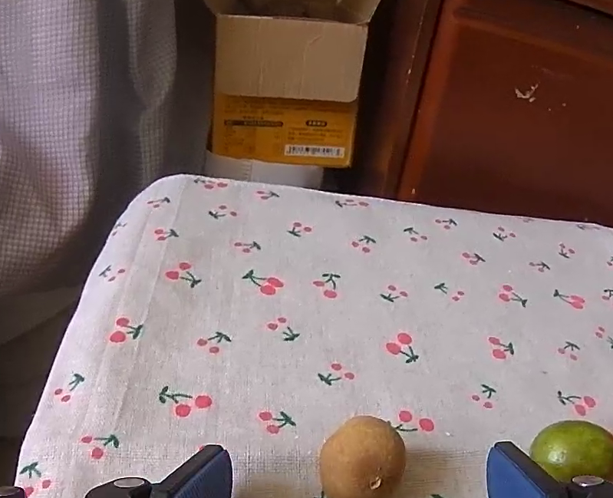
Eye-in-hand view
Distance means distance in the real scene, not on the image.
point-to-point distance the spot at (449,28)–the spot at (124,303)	25 centimetres
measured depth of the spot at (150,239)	27 centimetres
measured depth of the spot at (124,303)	23 centimetres
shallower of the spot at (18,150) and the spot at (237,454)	the spot at (237,454)
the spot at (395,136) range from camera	37 centimetres
